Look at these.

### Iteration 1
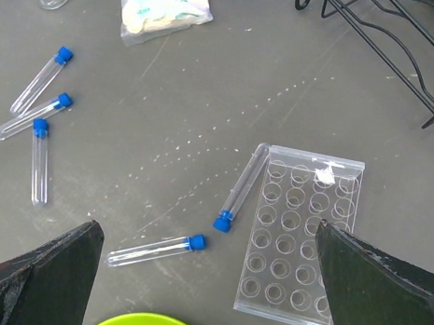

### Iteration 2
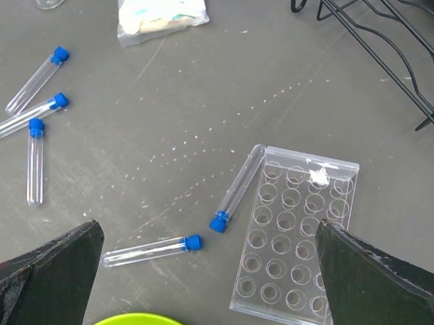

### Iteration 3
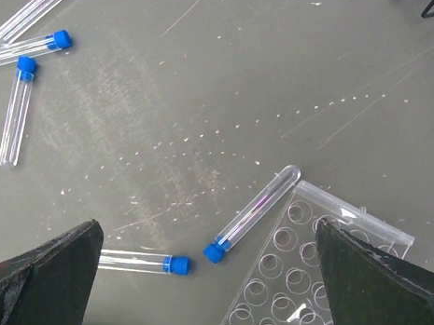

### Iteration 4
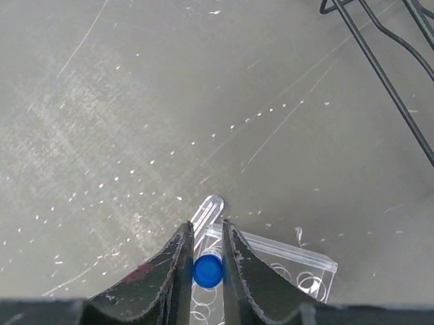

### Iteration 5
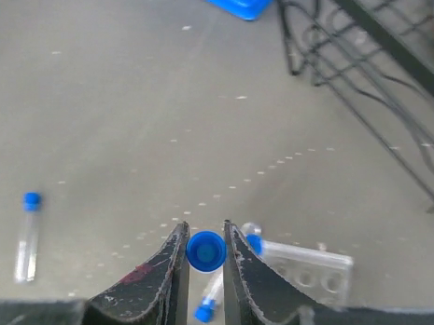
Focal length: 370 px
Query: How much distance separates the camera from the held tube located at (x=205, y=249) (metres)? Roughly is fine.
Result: 0.13 meters
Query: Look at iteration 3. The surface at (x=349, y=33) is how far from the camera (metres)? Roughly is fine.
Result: 0.28 meters
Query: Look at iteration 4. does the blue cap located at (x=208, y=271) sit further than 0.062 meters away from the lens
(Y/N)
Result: Y
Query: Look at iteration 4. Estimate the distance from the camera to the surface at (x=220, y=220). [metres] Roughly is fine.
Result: 0.24 meters
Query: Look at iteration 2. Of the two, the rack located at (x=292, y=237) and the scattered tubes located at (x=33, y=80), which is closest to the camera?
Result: the rack
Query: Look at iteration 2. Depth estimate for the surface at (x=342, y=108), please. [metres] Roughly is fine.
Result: 0.34 meters
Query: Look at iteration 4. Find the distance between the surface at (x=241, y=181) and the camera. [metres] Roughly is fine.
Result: 0.24 meters
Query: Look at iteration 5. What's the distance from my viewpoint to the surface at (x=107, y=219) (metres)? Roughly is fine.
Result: 0.34 meters
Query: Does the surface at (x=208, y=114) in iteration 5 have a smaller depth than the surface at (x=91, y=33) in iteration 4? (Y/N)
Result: N
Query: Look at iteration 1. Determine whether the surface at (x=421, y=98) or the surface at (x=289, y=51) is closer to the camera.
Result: the surface at (x=421, y=98)
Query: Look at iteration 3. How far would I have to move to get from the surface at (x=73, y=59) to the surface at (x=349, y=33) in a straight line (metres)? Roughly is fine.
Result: 0.21 meters
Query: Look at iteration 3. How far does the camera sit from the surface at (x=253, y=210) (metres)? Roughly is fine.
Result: 0.26 meters
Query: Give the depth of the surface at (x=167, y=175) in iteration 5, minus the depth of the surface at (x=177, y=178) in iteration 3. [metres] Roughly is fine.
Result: 0.07 meters
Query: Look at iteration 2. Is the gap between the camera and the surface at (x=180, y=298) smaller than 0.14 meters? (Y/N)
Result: N
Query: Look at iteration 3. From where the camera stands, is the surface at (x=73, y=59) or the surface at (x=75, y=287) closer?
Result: the surface at (x=75, y=287)
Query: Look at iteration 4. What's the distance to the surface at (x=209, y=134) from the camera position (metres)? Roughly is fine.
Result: 0.25 meters
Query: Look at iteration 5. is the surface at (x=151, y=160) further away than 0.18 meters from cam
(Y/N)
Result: Y
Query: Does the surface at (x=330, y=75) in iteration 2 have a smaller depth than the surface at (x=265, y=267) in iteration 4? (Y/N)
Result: N
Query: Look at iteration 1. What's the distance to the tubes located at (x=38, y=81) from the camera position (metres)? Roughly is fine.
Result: 0.39 meters
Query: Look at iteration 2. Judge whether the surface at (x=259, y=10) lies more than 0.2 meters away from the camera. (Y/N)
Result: Y
